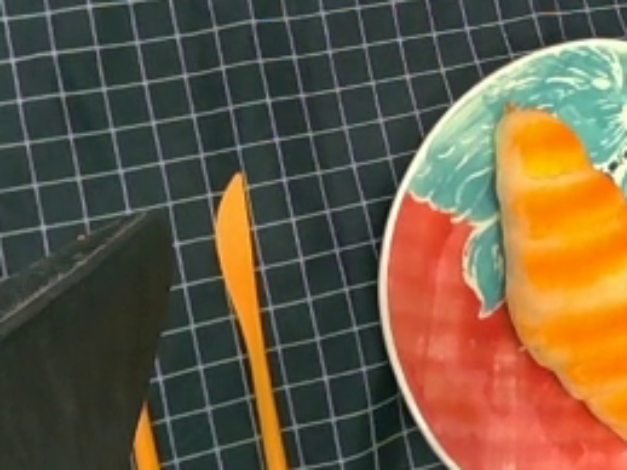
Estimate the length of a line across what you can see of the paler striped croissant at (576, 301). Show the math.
True size ≈ 12.0 cm
Edge pixels: (564, 123), (583, 404)
Size in the image = √((583 - 564)² + (404 - 123)²) = 282 px
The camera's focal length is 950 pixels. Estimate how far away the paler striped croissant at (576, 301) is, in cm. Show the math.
Depth = focal length · true size / size in the image = 950 · 12.0 / 282 = 40.4 cm
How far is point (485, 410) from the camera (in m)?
0.407
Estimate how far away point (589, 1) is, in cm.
46.3
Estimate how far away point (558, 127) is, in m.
0.409
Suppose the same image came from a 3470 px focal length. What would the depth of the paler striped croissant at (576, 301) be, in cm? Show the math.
Depth = focal length · true size / size in the image = 3470 · 12.0 / 282 = 147.7 cm
